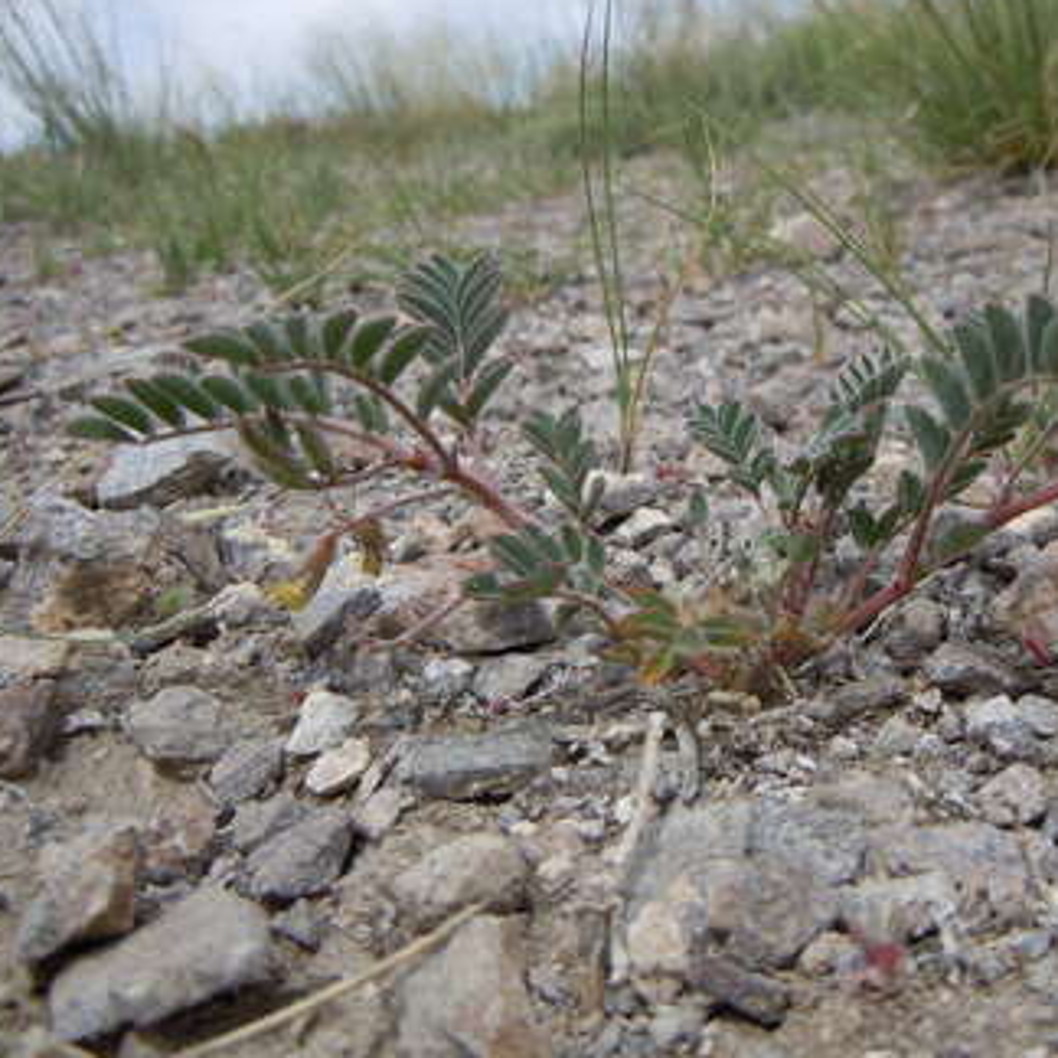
real length of the pebble at (465, 880)? I need it in cm. No need to be exact. Reply in plain English.
=> I'd put the pebble at (465, 880) at 2 centimeters.
